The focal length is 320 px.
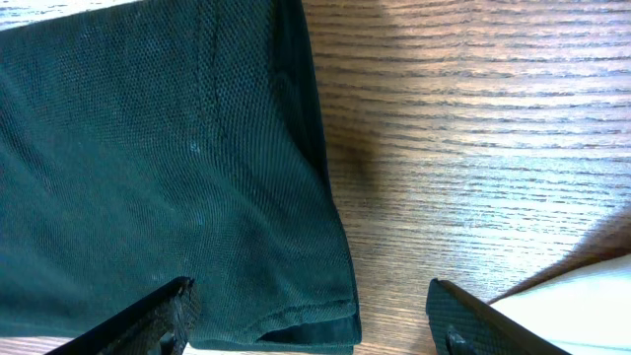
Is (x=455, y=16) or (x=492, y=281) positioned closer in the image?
(x=455, y=16)

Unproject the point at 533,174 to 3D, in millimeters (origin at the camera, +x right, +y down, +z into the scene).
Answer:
(71, -1, 102)

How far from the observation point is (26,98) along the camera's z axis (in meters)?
0.107

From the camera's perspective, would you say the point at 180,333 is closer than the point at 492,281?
Yes

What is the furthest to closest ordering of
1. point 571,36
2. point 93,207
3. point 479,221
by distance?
point 93,207 → point 479,221 → point 571,36

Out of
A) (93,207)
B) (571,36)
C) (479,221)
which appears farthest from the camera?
(93,207)

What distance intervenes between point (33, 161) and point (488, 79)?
0.168 meters

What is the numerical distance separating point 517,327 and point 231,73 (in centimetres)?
8.6

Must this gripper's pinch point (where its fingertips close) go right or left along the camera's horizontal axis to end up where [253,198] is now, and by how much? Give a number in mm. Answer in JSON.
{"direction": "left", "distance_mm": 19}

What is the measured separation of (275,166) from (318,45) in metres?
0.038

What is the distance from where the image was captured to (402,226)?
0.118 m

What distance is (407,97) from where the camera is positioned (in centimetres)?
9.7

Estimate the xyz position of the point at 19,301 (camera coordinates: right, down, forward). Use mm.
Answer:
(-168, 72, 182)

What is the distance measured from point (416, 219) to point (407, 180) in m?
0.016

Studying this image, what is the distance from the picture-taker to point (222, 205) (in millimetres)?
115

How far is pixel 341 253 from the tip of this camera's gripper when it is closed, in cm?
2.6

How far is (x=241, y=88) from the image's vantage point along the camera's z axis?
8.3 cm

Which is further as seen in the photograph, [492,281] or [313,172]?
[492,281]

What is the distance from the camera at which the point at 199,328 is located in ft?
0.513

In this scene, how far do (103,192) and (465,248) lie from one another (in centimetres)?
14.3

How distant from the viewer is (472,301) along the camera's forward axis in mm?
75

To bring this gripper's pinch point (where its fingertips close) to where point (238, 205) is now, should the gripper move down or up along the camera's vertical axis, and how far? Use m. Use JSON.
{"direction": "up", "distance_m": 0.024}

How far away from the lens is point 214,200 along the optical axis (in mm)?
115

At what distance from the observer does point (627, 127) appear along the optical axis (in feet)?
0.296

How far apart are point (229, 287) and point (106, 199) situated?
0.205 feet

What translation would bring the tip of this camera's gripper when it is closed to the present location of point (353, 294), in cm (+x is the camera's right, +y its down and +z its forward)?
(1.7, 1.2, 3.3)

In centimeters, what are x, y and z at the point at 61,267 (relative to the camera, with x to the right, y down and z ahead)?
(-12.7, 4.6, 16.0)
